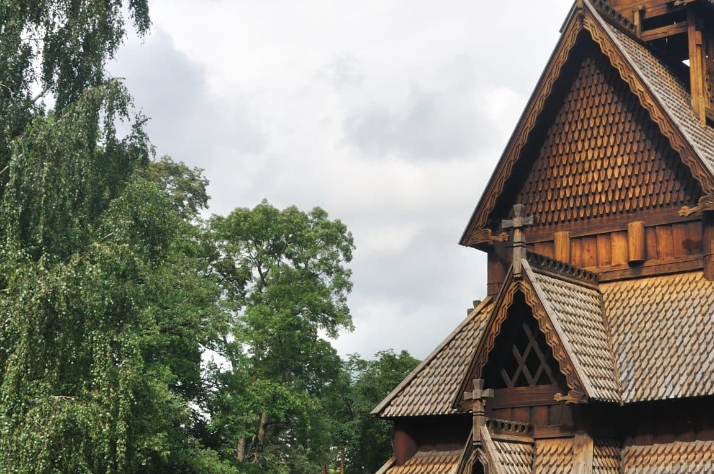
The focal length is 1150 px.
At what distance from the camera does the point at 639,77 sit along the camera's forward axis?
2224 centimetres

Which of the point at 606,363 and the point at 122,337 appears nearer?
the point at 606,363

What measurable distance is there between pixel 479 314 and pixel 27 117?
35.9 feet

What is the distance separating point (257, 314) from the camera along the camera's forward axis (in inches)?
1753

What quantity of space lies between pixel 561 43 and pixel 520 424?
27.7 ft

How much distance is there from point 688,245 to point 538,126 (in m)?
4.33

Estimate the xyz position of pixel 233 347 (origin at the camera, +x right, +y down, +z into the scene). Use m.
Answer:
(-3.94, 3.60, 37.99)

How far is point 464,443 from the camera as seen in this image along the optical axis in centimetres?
2215

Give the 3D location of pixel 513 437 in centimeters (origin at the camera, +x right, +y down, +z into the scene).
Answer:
(270, 345, 1952)

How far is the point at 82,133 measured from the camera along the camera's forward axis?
2536 centimetres

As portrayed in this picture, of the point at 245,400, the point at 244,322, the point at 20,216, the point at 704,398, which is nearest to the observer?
the point at 704,398

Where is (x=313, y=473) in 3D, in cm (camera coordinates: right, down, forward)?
(-168, 948, 4622)

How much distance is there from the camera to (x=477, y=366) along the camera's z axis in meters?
20.3

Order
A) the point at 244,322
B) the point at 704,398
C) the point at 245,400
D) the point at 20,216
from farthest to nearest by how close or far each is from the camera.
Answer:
the point at 244,322 → the point at 245,400 → the point at 20,216 → the point at 704,398

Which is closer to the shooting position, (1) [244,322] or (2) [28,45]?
(2) [28,45]

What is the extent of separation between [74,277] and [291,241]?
24.5 meters

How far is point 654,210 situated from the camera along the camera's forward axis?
22102mm

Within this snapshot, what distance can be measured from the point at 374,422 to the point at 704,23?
31218 millimetres

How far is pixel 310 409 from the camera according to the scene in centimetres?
4247

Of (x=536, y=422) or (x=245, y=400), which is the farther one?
(x=245, y=400)

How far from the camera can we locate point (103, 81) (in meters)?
27.4

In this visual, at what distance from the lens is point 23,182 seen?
967 inches

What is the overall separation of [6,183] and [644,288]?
13294 millimetres
